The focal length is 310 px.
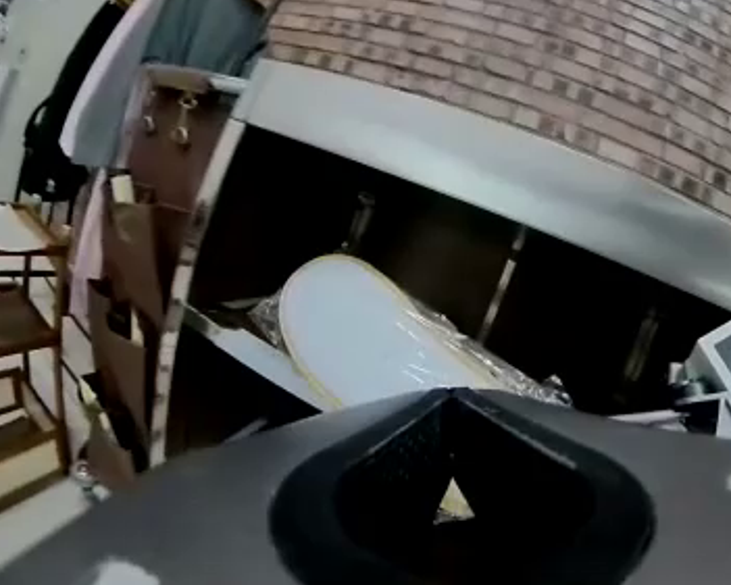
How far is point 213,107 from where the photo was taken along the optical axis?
0.363 m

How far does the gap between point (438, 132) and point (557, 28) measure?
0.805 m

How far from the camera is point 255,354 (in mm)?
379

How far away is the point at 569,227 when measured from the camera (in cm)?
22.3

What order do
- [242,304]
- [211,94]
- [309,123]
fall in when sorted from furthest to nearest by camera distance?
1. [242,304]
2. [211,94]
3. [309,123]

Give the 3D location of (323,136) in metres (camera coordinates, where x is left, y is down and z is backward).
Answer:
(0.047, -0.154, -0.296)

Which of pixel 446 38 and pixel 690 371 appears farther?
pixel 446 38

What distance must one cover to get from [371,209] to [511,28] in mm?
665

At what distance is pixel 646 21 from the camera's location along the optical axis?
460mm

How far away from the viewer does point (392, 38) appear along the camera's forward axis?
2.477 feet

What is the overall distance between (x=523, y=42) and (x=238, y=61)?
2.545 feet

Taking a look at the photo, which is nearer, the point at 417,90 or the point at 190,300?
the point at 190,300

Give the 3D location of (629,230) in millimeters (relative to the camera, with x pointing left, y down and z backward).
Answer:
(-222, -47, -202)

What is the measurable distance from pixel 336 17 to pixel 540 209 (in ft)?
3.423

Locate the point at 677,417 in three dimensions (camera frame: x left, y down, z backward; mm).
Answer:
(-157, 75, -112)

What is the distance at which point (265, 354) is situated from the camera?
379 millimetres

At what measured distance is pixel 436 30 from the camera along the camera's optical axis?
705 millimetres

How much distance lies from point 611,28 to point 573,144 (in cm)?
41.6

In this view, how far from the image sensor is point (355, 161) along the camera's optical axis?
28.9cm

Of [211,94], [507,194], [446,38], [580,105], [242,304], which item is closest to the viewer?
[507,194]

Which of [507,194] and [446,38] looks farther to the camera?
[446,38]

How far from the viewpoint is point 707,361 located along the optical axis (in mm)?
102

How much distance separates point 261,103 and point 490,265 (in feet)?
1.765
